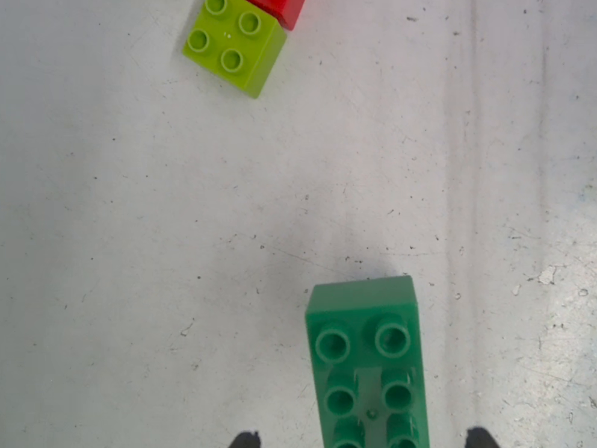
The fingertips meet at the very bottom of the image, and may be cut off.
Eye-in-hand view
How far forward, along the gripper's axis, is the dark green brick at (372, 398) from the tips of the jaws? The dark green brick at (372, 398) is 22 mm ahead.
